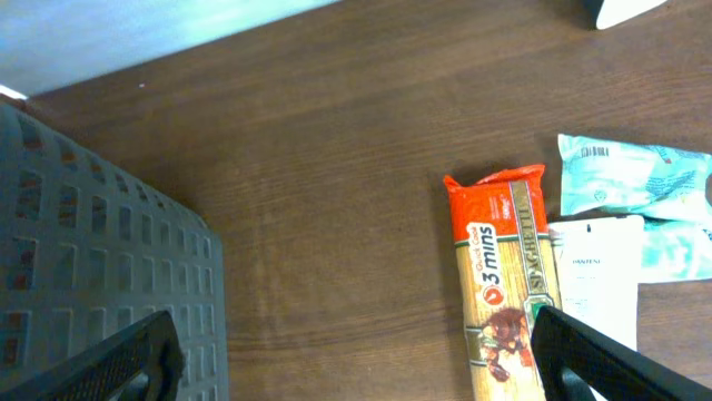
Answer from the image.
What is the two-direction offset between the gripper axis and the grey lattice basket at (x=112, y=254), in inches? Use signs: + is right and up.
-6.2, -2.4
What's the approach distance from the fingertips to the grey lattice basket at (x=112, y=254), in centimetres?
12.2
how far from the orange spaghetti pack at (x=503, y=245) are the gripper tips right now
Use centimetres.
26.2
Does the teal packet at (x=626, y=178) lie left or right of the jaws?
right
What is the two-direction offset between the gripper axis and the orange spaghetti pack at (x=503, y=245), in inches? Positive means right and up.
5.2, -4.1
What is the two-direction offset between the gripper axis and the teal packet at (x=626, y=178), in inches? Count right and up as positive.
9.5, -2.0
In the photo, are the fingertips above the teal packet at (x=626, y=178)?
no
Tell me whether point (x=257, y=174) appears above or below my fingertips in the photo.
above
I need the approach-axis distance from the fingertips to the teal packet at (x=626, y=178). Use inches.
8.9
